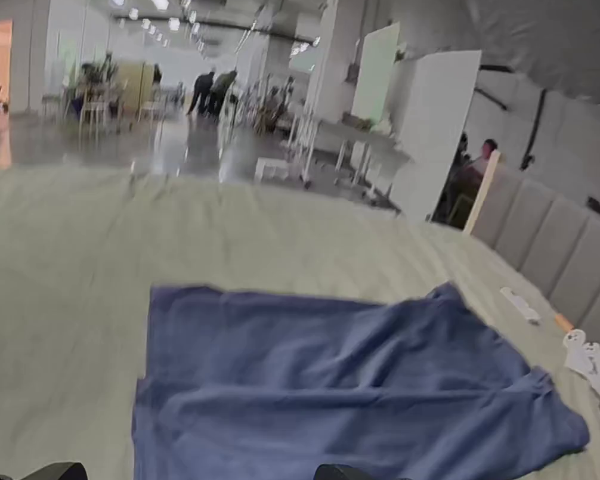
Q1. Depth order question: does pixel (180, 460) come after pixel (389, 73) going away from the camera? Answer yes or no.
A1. No.

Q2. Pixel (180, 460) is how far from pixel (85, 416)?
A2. About 0.093 meters.

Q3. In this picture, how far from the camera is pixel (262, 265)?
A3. About 0.573 meters.

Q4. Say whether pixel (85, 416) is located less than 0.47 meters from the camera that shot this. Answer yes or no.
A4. Yes.

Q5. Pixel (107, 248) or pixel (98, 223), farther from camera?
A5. Pixel (98, 223).

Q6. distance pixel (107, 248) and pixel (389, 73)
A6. About 4.219 meters.

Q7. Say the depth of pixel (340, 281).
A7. About 0.607 meters.

